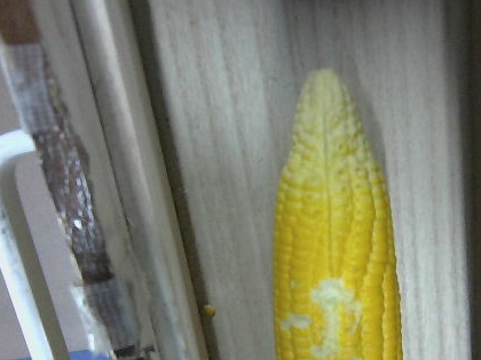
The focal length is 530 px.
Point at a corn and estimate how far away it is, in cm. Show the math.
Position in the image: (336, 287)
Edge pixels: (275, 285), (396, 282)
Apparent size = √((396 − 275)² + (285 − 282)²) = 121 px
Real size ≈ 4.3 cm
Distance from the camera = focal length × real size ÷ apparent size = 530 × 4.3 ÷ 121 = 18.8 cm
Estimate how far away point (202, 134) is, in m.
0.201
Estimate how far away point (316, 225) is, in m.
0.174
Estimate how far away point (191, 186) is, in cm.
20.6
